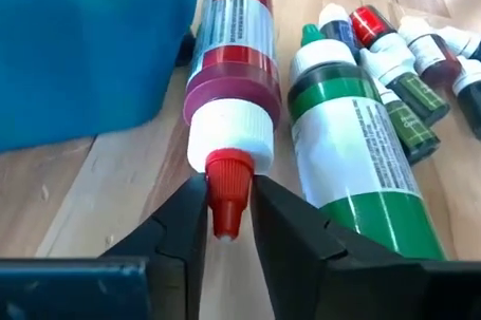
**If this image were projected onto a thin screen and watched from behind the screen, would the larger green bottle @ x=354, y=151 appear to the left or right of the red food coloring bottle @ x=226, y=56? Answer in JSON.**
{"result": "left"}

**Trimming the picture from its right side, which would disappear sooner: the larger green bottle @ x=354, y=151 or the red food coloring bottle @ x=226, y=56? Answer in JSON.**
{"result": "the larger green bottle"}

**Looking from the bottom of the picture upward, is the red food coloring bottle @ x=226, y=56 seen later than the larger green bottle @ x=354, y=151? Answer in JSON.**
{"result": "yes"}

